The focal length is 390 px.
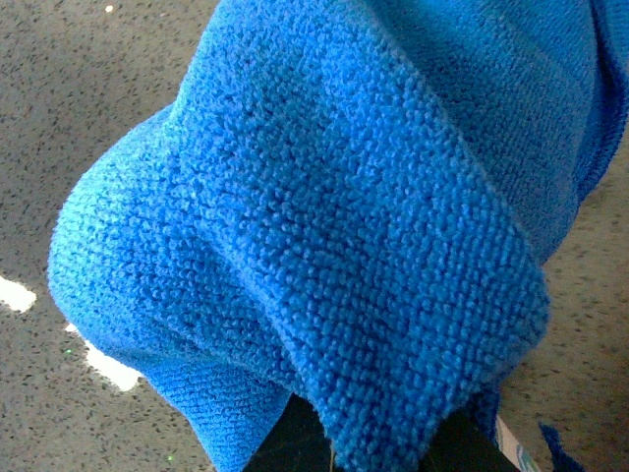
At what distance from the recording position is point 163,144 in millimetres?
65

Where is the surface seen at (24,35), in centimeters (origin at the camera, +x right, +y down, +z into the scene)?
(-17.3, -12.2, 23.2)

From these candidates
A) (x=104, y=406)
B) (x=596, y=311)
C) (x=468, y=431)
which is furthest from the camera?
(x=104, y=406)

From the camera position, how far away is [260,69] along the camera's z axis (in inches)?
2.48

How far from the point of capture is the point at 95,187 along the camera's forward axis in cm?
6.9

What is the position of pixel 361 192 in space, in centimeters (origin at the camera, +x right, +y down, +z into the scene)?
(0.7, -0.8, 6.1)

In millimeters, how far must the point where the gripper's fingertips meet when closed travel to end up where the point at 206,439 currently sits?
46

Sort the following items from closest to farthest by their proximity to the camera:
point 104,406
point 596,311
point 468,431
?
point 468,431 < point 596,311 < point 104,406

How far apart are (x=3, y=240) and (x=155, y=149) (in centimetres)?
21.7

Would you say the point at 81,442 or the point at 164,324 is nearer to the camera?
the point at 164,324

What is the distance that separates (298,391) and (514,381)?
0.160m

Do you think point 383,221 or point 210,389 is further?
point 210,389

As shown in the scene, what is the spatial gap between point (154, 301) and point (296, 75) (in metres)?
0.043

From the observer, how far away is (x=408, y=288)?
0.059 m

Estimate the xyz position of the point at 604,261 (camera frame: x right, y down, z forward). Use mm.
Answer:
(134, 9, 178)

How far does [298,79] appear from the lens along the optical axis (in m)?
0.063

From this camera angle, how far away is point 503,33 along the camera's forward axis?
0.084 metres

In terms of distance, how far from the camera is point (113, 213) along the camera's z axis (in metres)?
0.065

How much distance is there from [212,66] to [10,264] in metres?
0.224

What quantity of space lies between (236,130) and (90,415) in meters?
0.209

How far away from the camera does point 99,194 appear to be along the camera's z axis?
0.222 ft

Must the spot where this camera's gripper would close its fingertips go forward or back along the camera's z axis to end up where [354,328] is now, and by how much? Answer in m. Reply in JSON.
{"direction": "back", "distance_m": 0.042}

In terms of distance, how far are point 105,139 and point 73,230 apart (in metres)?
0.174

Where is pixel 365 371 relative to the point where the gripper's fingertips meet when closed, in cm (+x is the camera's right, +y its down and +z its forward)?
(0.0, -0.3, -4.3)

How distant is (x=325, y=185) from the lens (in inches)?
2.38

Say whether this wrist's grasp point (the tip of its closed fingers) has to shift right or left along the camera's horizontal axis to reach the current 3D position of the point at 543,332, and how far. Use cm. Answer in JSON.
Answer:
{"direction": "right", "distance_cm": 2.7}

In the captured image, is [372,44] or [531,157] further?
[531,157]
